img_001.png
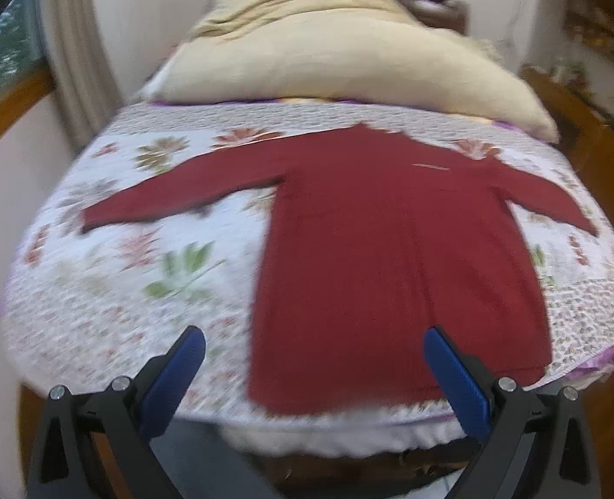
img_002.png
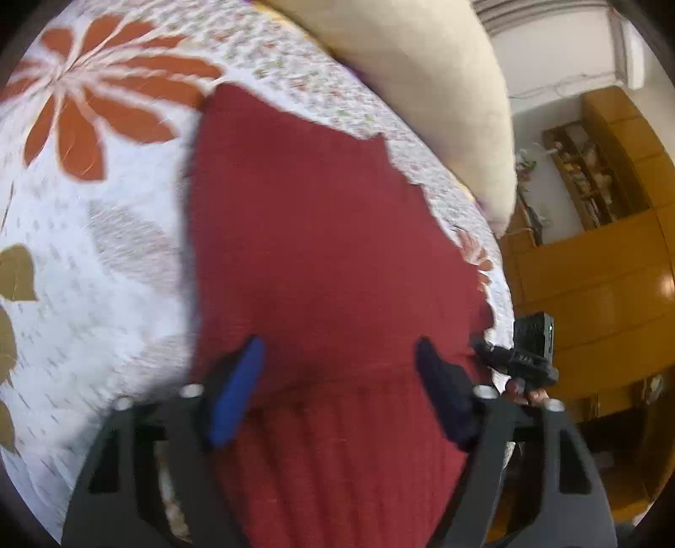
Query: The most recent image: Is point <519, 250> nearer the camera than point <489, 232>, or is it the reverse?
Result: point <489, 232>
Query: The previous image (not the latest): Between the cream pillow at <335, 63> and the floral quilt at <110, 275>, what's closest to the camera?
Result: floral quilt
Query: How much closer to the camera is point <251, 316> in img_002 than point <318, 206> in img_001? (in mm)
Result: 308
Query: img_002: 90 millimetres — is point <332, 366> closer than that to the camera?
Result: No.
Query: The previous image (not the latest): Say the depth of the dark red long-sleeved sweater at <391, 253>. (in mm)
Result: 366
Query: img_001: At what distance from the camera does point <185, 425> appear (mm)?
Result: 237
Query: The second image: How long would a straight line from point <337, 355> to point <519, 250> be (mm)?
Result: 1933
